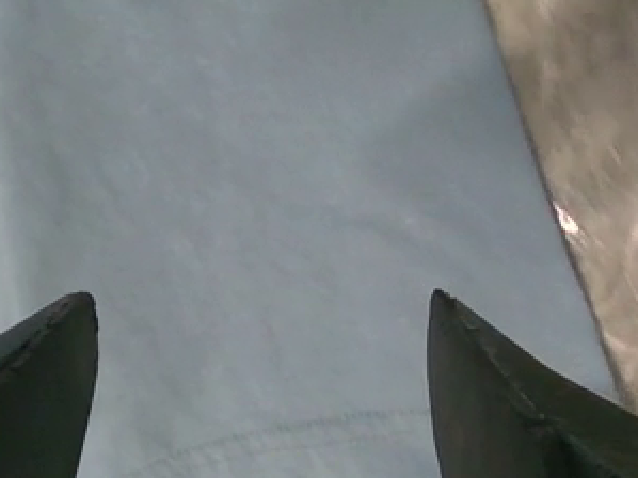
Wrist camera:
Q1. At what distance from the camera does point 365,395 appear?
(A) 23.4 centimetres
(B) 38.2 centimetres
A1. A

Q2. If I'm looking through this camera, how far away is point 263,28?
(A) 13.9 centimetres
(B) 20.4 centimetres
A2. B

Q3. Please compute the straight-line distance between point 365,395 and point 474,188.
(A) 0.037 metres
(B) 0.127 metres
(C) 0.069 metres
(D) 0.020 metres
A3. C

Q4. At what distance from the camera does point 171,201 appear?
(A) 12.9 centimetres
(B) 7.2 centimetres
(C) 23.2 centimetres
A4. C

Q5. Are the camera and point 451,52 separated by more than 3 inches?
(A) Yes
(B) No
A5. A

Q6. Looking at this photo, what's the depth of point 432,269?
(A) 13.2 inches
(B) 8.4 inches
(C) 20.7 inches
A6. B

